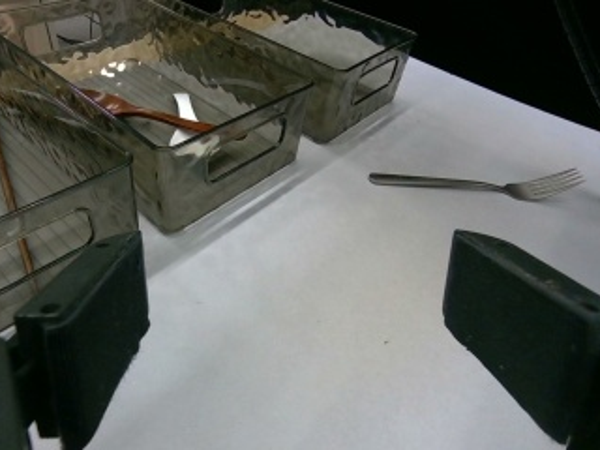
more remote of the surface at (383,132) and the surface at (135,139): the surface at (383,132)
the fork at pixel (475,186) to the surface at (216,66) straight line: 27 cm
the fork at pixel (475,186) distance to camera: 39 cm
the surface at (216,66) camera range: 39 cm
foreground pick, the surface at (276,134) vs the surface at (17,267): the surface at (17,267)
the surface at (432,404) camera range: 24 cm
